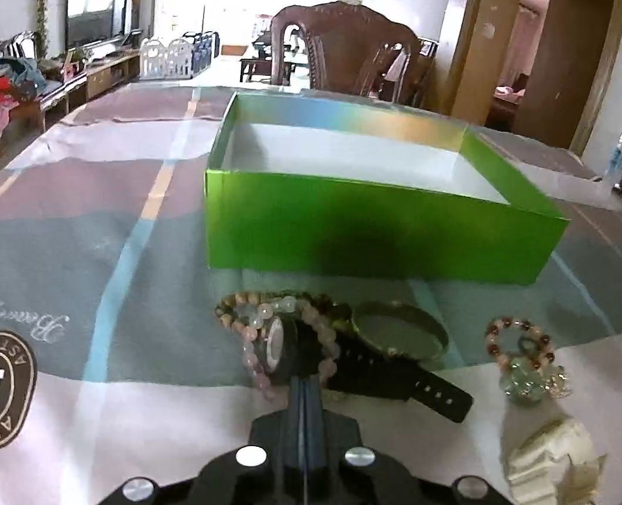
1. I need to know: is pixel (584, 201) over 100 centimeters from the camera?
Nope.
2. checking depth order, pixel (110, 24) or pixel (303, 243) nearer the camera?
Between pixel (303, 243) and pixel (110, 24), the nearer to the camera turns out to be pixel (303, 243).
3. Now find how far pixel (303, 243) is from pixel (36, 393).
The 3D distance between pixel (36, 393) and pixel (303, 243) comes to 18.4 centimeters.
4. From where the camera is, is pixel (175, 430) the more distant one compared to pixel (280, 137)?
Nope.
